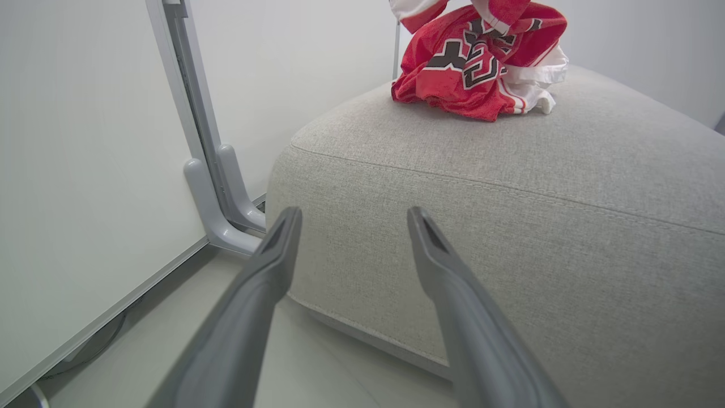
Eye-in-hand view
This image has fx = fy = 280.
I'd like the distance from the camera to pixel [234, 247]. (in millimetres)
562 millimetres
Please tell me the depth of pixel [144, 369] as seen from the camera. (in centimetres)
41.0 centimetres
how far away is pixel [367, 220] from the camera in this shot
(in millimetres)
273 millimetres
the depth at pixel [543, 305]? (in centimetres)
22.6 centimetres
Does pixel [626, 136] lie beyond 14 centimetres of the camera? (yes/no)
Yes
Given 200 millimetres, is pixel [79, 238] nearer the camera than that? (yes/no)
No
